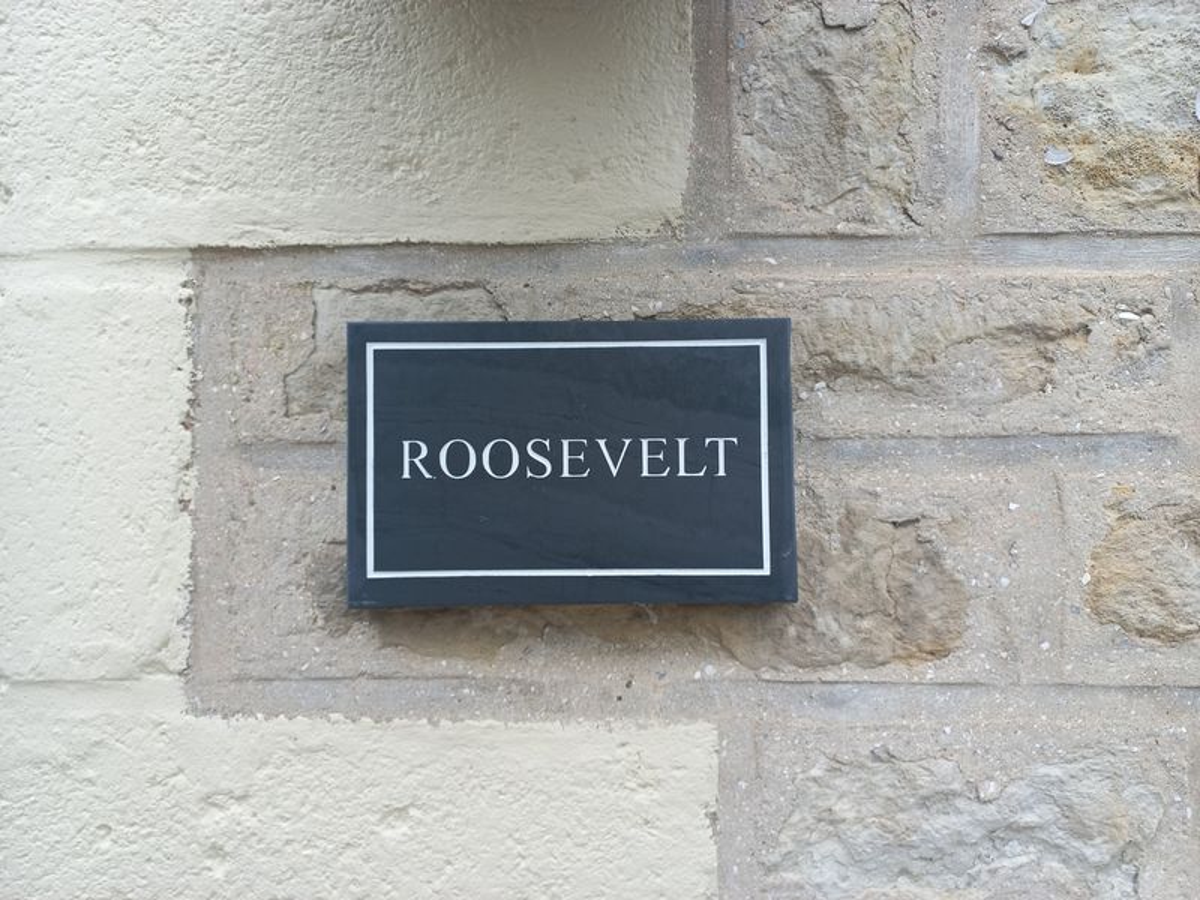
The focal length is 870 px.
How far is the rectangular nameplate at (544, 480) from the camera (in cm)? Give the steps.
Opposite edges: (348, 466), (793, 460)
Actual span ≈ 29.4 cm
Span in the image = √((793 − 348)² + (466 − 460)²) = 445 px
Depth = focal length × actual span / span in the image = 870 × 29.4 / 445 = 57.5 cm
